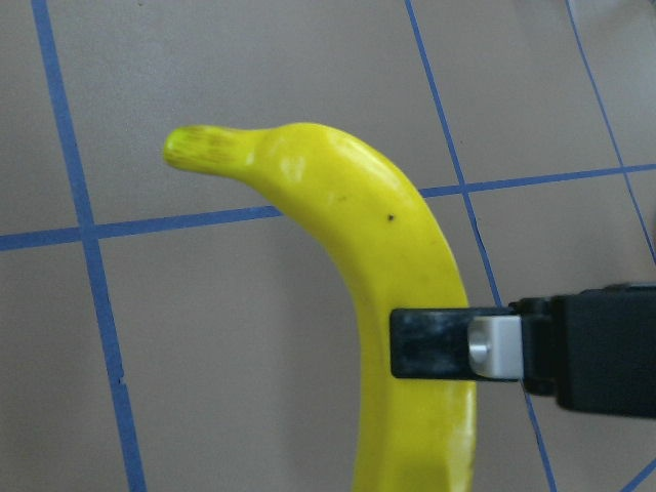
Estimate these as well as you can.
> Need the farther of the point at (361, 182) and the point at (587, 193) from the camera.
the point at (587, 193)
> depth from camera for the point at (516, 171)
No need to be exact. Write numbers in words.
sixty-one centimetres
> How far does the point at (455, 27) lie from the point of view of this shot? No need to be exact. Write numbers in words.
sixty-two centimetres
> How far into the scene is the point at (620, 98), counting from the camera? No need to be exact. Write numbers in words.
eighty-three centimetres
